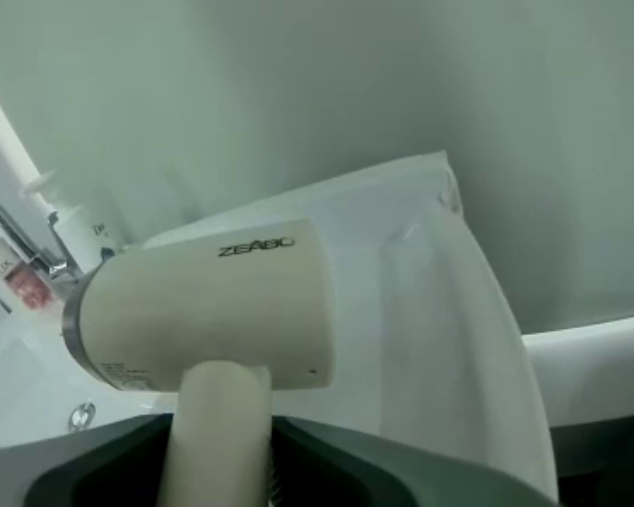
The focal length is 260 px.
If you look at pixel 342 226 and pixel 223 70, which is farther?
pixel 223 70

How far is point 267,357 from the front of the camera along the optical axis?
8.1cm

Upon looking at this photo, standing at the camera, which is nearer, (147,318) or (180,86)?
(147,318)

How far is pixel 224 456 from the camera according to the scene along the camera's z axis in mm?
61

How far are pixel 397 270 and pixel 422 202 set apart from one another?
0.186 feet

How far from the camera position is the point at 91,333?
6.9 cm

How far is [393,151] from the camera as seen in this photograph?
0.319 metres

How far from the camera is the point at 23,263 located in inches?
11.34

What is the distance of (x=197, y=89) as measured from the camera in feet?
0.962

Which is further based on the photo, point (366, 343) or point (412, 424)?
point (366, 343)

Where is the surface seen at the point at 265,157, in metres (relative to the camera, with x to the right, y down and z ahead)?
(-0.063, -0.130, 0.341)

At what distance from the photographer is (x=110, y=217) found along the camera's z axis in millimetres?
430

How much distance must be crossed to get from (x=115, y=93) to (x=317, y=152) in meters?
0.322

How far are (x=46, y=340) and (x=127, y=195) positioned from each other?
0.333m

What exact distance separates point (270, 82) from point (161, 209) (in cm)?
28.1

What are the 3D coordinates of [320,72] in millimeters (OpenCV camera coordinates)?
(15, -205, 278)

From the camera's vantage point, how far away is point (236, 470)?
2.38 inches

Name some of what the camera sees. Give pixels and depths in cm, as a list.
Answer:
- barrel [205,308]: 7.6 cm
